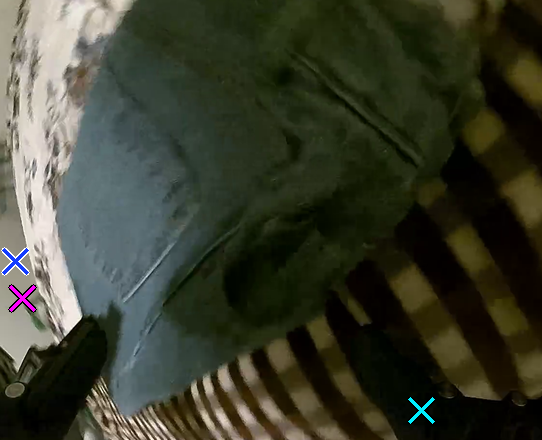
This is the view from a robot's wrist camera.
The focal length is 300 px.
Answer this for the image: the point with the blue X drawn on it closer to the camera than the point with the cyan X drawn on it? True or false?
false
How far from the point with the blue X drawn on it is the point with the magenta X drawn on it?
About 0.28 m.
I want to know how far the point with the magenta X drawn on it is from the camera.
It's about 1.39 m away.
